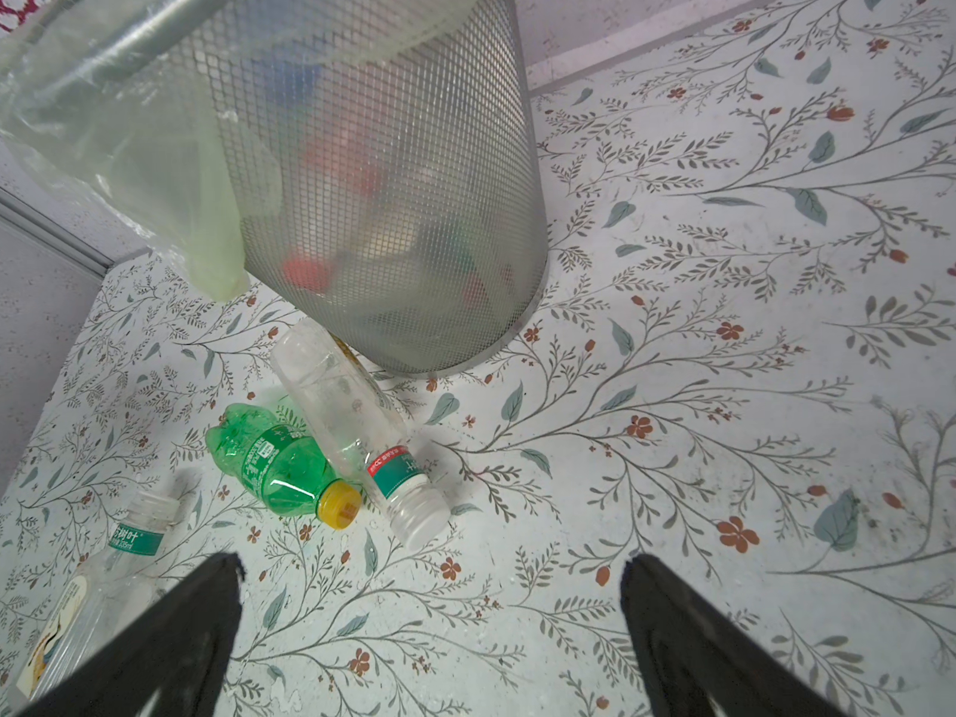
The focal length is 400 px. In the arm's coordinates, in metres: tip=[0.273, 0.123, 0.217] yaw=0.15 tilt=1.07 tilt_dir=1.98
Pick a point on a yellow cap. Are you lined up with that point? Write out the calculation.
Yellow cap: at (340, 505)
Going straight down, the gripper lands at: (568, 594)
Error right in the image ~ -0.148 m
Error up in the image ~ 0.056 m
Image right, in the arm's axes = (cos(yaw), sin(yaw)) = (cos(0.15), sin(0.15)) = (0.989, 0.149)
Image up, in the arm's axes = (-sin(yaw), cos(yaw)) = (-0.149, 0.989)
Move = error right * image right + error up * image up = -0.148 * (0.989, 0.149) + 0.056 * (-0.149, 0.989) = (-0.155, 0.033) m
Goal = tip + move = (0.273, 0.123) + (-0.155, 0.033) = (0.118, 0.156) m
Distance to move = sqrt((-0.155)**2 + 0.033**2) = 0.158 m
Lined up (within 0.02 m)? 0.158 >= 0.02, so no
